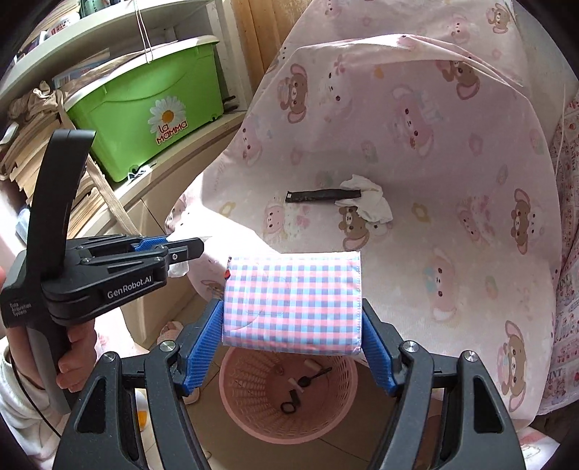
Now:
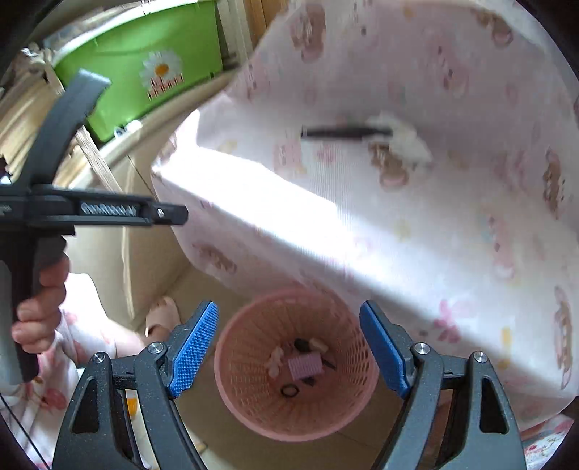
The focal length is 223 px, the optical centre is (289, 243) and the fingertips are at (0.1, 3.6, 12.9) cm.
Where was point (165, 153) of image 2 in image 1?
[177, 209]
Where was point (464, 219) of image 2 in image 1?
[411, 272]
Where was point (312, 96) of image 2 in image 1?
[297, 159]
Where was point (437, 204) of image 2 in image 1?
[389, 260]
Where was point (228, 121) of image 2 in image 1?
[227, 182]
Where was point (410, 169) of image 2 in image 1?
[372, 228]
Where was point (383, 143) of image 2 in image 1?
[352, 206]
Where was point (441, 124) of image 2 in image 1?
[407, 180]
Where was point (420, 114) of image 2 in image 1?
[389, 173]
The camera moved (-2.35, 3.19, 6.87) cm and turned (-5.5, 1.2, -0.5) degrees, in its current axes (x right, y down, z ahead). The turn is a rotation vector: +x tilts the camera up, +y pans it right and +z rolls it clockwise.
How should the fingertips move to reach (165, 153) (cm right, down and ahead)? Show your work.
In image 1: (177, 209)
Lens distortion: too large to triangulate
Depth by eye ≈ 23.9 cm
Right of the camera ≈ -16.0 cm
Down from the camera ≈ -11.8 cm
From the fingertips = (right, down, depth) − fingertips = (-16.0, -11.8, 23.9) − (0.1, 3.6, 12.9) = (-16.1, -15.4, 11.0) cm
Between the fingers? no
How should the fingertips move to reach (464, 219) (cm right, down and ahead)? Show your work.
In image 1: (411, 272)
Lens distortion: too large to triangulate
Depth by eye ≈ 14.5 cm
Right of the camera ≈ 14.8 cm
Down from the camera ≈ -2.1 cm
From the fingertips = (right, down, depth) − fingertips = (14.8, -2.1, 14.5) − (0.1, 3.6, 12.9) = (14.7, -5.7, 1.6) cm
Between the fingers? no
